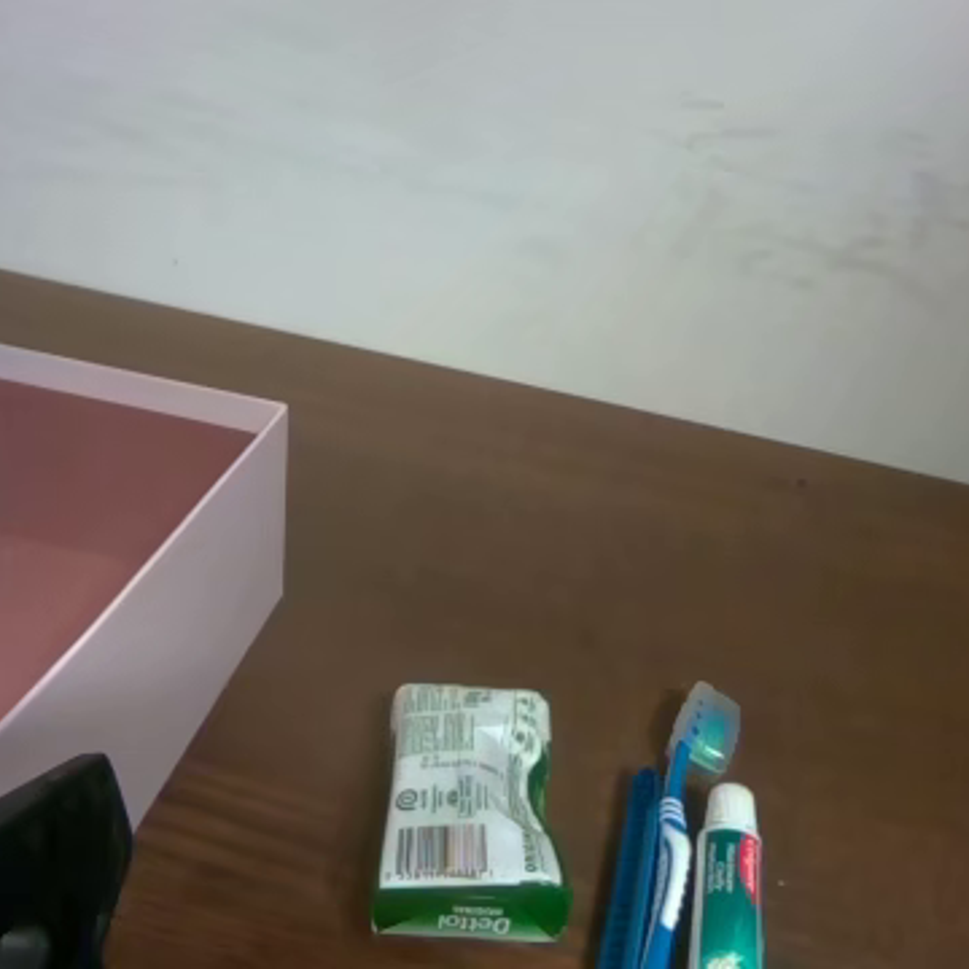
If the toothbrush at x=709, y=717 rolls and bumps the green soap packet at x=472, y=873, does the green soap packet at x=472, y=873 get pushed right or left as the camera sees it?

left

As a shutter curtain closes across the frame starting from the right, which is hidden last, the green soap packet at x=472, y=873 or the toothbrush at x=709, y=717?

the green soap packet

